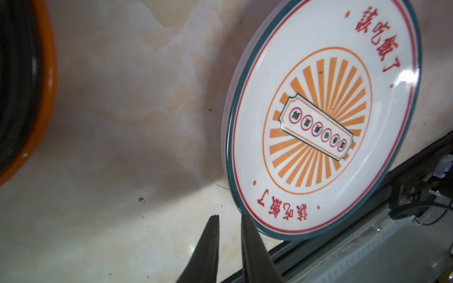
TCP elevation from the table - 3.1 centimeters
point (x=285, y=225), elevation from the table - 1.9 centimeters
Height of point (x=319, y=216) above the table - 1.7 centimeters
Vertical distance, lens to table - 10.1 centimeters
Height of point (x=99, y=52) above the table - 0.0 centimeters
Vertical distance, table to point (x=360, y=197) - 2.0 centimeters
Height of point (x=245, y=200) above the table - 2.0 centimeters
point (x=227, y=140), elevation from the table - 2.0 centimeters
